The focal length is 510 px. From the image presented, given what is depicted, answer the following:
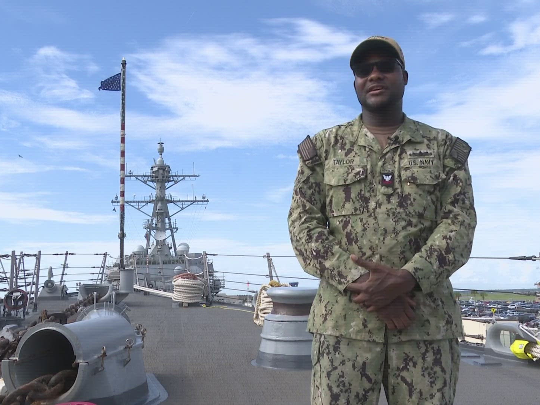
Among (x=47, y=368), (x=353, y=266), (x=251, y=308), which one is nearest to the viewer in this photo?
(x=353, y=266)

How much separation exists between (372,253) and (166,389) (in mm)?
2044

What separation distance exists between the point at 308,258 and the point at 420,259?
30 cm

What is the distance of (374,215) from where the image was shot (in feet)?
4.72

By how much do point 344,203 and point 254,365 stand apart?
7.75ft

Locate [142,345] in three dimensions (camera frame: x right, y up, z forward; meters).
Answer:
(-0.68, -0.77, 2.79)

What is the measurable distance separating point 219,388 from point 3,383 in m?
1.10

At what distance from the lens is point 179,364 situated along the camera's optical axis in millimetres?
3623

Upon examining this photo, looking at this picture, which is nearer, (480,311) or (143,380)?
(143,380)

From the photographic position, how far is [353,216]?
146 cm

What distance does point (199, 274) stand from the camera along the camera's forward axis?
904cm

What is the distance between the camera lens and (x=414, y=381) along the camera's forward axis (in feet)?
4.39

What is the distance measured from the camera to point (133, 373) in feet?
8.58

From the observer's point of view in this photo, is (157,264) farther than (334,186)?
Yes

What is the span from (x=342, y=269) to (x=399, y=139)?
447 mm

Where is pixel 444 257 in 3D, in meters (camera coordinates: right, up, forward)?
(0.46, -0.15, 1.32)

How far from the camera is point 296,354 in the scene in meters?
3.37

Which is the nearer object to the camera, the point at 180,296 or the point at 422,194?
the point at 422,194

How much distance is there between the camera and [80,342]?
2.27m

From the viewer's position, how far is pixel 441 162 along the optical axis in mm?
1486

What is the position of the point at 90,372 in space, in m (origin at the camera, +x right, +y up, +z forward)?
(-0.78, -0.74, 2.29)

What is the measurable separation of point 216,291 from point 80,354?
781cm

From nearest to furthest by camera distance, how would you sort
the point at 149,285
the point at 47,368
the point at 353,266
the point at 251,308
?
1. the point at 353,266
2. the point at 47,368
3. the point at 251,308
4. the point at 149,285
